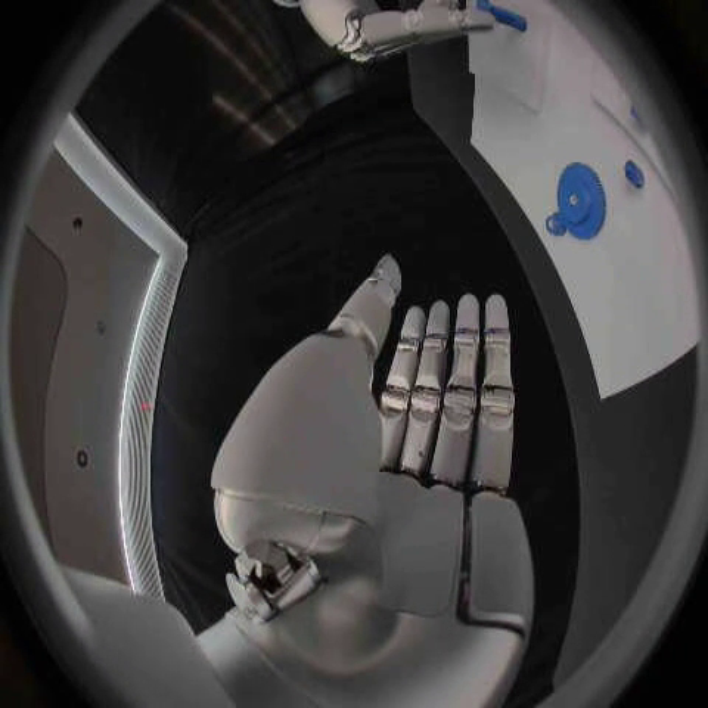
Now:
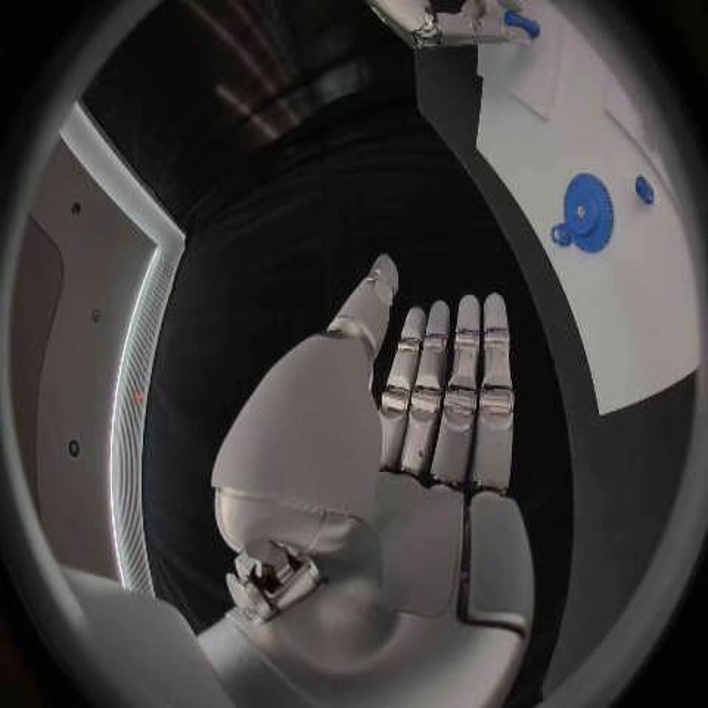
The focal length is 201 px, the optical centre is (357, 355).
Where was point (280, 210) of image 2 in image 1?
[281, 215]
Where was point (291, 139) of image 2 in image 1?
[289, 144]
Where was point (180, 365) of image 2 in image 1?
[186, 372]
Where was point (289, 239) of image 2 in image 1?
[291, 244]
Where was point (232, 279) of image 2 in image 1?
[235, 286]
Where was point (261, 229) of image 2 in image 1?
[263, 235]
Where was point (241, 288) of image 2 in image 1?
[244, 294]
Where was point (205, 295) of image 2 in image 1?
[209, 303]
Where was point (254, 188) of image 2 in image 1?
[254, 194]
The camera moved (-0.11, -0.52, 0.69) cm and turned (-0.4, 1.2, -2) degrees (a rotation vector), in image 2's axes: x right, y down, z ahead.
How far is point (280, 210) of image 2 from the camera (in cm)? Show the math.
Same point in image 1: (281, 215)
Lens distortion: too large to triangulate
Depth by eye ~ 105.8 cm
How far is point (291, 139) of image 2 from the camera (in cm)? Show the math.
Same point in image 1: (289, 144)
Lens distortion: too large to triangulate
Depth by eye ~ 97.1 cm
